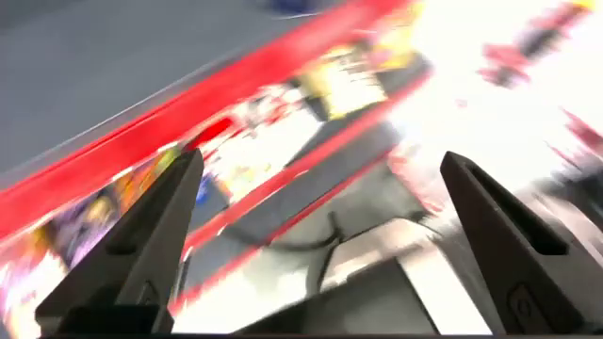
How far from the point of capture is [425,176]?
118.3cm

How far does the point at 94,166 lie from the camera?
26.0cm

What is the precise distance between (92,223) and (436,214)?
1.06 m

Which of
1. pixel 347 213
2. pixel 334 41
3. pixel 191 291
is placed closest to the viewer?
pixel 334 41

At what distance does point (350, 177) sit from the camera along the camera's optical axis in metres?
1.10

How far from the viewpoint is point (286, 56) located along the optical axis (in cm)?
30.6

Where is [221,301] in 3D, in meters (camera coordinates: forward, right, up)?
(1.044, -0.267, -0.426)

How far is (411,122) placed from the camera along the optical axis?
1246mm

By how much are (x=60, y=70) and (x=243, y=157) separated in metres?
0.40

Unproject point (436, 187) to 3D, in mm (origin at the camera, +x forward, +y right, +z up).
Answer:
(1169, 522, -42)

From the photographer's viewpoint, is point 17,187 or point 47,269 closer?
point 17,187

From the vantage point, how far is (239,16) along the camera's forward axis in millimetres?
296

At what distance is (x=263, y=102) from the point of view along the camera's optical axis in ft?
2.22

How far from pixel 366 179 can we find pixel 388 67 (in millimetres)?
517

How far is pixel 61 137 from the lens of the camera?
24.8 centimetres

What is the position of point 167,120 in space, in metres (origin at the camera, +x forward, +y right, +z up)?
(0.273, -0.119, 0.051)

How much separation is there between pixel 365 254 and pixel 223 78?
2.415ft

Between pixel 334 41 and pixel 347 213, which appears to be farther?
pixel 347 213

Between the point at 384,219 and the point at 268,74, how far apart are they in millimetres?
978

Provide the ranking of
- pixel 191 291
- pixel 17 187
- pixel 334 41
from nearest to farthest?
pixel 17 187
pixel 334 41
pixel 191 291

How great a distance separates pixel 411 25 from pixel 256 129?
0.42 meters

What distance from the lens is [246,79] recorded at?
29.6cm

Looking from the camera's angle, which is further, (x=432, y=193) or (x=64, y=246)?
(x=432, y=193)
